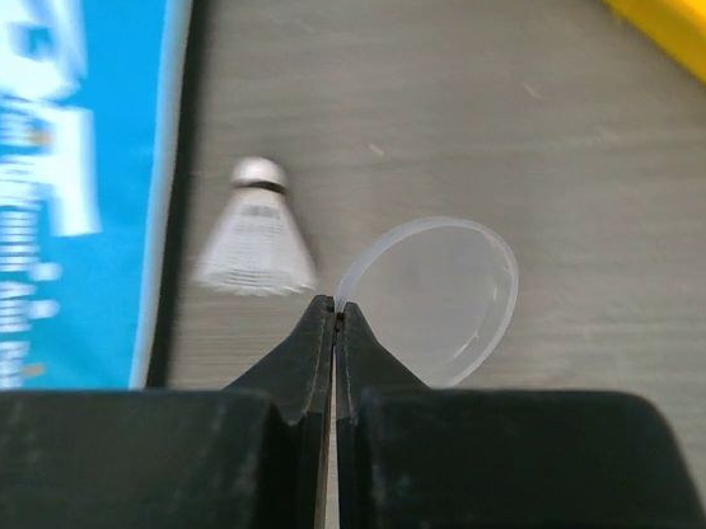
Pixel (436, 482) is how far from the camera (inches)? Digits only.
=> 1.2
Pixel (89, 383) is how far from the camera (inches)? Digits only.
=> 12.1
Pixel (560, 116) is how far from the camera (inches)? Digits only.
=> 11.3
Pixel (80, 463) is how far from the camera (inches)? Digits only.
=> 1.2
Pixel (70, 177) is how far from the camera (inches)? Digits only.
=> 12.4
Pixel (191, 26) is how far from the camera (inches)? Digits only.
=> 12.4
distance pixel (560, 116) and pixel (89, 383)
[inches] Digits only.
=> 12.9
Roughly how far is pixel (191, 26) from pixel (436, 482) in the actual scene (inches)? Digits only.
=> 13.7
